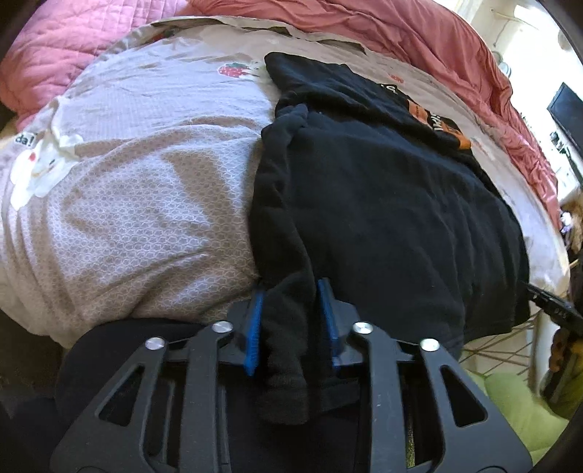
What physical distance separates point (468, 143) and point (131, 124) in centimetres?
48.4

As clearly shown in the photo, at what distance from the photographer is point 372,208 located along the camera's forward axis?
0.486 feet

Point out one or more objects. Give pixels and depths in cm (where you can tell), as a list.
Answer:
- pink quilt (73, 39)
- red blanket (400, 32)
- patterned bedsheet (153, 203): 11.2 cm

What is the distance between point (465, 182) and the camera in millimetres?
204

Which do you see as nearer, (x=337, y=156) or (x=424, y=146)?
(x=337, y=156)

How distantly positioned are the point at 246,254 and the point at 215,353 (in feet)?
0.201

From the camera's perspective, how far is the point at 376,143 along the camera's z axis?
0.179 m

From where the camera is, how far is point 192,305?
0.345 ft

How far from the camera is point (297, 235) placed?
114mm

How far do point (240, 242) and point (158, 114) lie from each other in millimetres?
166

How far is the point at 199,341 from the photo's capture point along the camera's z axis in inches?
2.63

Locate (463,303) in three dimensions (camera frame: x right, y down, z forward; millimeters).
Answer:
(139, 57, 135)

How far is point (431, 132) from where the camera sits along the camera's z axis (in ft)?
0.809

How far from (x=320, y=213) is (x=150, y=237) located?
98mm

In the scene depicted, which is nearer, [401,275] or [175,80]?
[401,275]

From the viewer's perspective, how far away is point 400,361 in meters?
0.060

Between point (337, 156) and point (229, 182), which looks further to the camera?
point (337, 156)

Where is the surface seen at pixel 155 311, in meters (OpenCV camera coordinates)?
(-0.073, 0.042, 0.099)
